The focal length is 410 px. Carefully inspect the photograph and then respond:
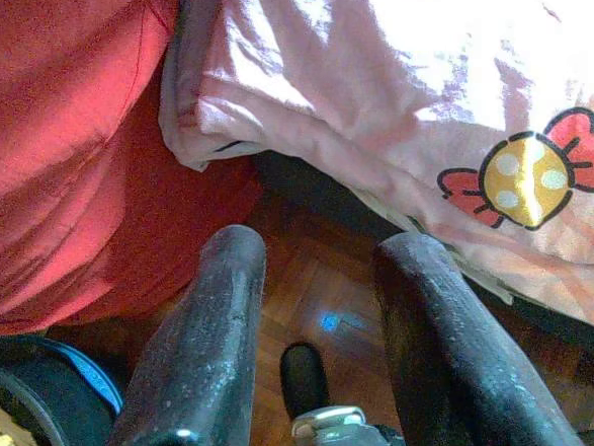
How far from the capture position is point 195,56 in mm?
379

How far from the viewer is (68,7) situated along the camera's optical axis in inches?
7.87

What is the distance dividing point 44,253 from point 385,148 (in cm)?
27.3

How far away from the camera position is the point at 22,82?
0.195 metres

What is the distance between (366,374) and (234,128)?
1.654ft

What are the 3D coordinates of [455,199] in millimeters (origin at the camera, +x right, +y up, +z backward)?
(121, 18, -319)

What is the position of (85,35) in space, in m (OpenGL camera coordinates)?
(-0.114, 0.101, -0.223)

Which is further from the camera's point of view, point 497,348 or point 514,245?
point 514,245

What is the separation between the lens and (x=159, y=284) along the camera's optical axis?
0.595 metres

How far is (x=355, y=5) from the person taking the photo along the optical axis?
27.5cm

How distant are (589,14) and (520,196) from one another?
120 mm

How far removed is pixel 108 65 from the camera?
0.261 meters

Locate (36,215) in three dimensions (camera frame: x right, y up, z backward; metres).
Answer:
(-0.160, 0.005, -0.252)

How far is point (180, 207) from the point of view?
534 millimetres

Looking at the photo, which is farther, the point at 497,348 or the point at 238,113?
the point at 238,113

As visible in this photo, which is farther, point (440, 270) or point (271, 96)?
point (271, 96)

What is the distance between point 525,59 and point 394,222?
0.231 m

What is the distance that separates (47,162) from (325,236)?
534mm

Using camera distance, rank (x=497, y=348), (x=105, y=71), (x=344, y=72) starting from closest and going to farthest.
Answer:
1. (x=497, y=348)
2. (x=105, y=71)
3. (x=344, y=72)

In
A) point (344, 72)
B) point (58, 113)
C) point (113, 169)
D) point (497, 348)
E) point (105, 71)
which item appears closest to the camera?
point (497, 348)

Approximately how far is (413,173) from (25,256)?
29.1 centimetres

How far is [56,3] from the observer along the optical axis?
0.629ft

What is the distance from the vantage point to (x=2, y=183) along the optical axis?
0.656 ft
